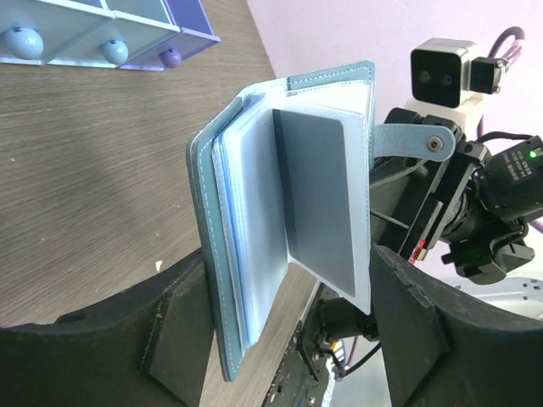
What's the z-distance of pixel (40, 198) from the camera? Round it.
0.25 metres.

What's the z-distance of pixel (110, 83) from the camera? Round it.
0.34 metres.

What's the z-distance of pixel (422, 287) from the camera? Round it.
0.09 metres.

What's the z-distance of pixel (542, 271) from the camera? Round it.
0.37 metres.

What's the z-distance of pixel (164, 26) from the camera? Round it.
0.29 metres.

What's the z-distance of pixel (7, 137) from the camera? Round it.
0.24 metres.

